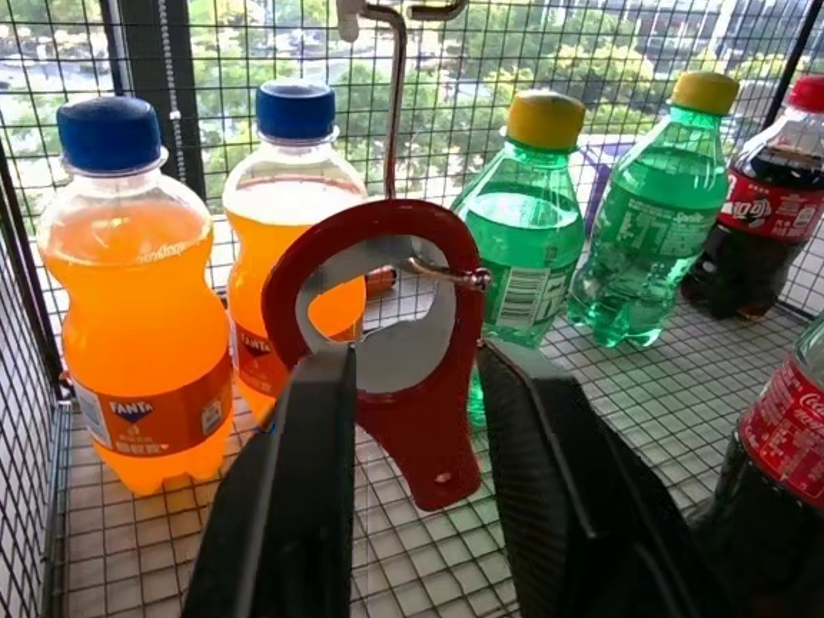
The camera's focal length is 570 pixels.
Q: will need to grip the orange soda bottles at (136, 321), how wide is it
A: 2.0 in
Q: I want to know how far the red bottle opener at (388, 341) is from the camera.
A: 4.8 in
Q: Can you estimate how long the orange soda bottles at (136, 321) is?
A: 6.0 in
